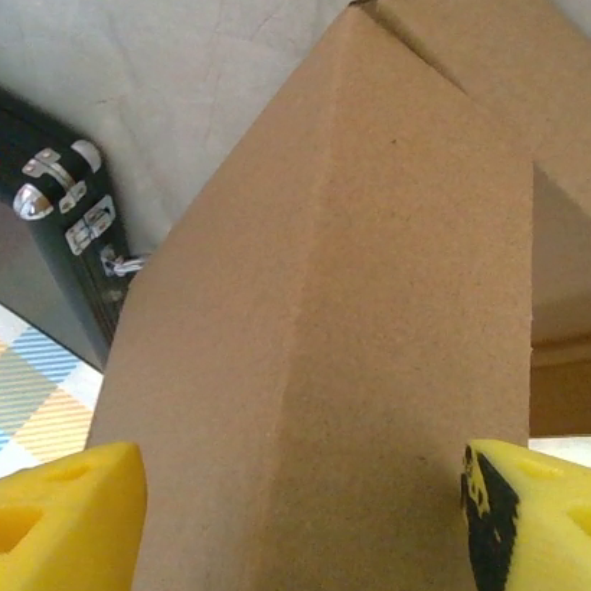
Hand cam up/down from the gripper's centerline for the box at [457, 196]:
up
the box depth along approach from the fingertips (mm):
50
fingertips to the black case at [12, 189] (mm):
298
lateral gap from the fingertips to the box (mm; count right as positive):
35
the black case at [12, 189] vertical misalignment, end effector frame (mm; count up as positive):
-38
